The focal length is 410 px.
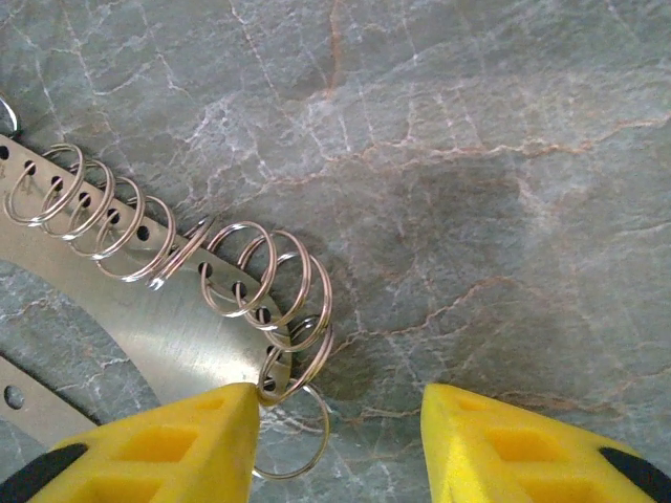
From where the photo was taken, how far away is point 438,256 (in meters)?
0.090

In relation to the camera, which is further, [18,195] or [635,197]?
[18,195]

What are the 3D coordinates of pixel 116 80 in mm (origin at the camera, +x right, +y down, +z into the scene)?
(-58, -44, 106)

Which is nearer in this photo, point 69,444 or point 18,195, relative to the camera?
point 69,444

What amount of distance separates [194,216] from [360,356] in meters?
0.054

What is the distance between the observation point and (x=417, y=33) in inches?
3.39

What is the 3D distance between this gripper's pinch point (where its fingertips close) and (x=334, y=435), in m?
0.013

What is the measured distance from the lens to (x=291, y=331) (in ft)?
0.328

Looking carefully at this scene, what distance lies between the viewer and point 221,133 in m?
0.100

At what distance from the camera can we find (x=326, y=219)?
9.5cm

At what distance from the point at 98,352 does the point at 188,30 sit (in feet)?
0.298

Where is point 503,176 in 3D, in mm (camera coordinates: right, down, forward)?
(34, -15, 85)

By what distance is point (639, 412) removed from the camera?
83 mm

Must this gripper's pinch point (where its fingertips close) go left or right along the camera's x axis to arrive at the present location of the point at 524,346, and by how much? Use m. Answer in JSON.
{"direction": "right", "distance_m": 0.039}

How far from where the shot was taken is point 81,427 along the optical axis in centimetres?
12.1

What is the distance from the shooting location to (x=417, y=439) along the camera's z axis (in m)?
0.095

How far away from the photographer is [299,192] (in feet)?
0.316

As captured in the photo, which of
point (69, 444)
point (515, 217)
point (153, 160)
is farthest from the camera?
point (153, 160)

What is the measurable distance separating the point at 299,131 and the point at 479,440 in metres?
0.073

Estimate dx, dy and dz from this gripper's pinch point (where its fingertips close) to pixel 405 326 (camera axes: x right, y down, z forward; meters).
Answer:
(0.015, -0.017, 0.000)

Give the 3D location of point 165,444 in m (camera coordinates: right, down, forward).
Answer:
(-0.031, 0.035, 0.072)

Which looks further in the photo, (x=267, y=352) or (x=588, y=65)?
(x=267, y=352)

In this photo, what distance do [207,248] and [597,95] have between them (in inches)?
3.61

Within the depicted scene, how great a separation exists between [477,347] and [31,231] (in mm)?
125

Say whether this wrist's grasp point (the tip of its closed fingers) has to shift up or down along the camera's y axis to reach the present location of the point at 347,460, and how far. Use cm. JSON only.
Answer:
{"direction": "down", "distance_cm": 1.7}

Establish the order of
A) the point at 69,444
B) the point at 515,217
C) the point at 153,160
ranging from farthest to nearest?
the point at 153,160
the point at 515,217
the point at 69,444

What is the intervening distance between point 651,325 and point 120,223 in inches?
4.93
